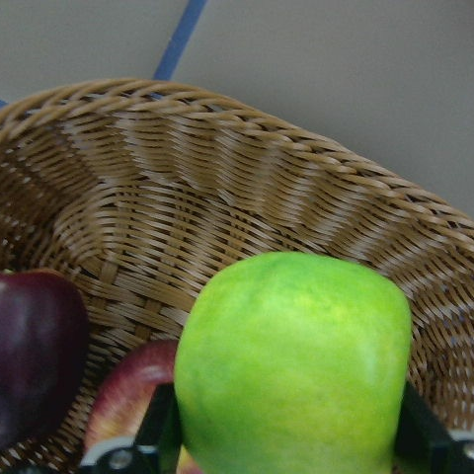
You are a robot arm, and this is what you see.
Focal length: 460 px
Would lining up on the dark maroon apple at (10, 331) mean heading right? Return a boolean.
False
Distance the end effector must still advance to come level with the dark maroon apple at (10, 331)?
The dark maroon apple at (10, 331): 4 cm.
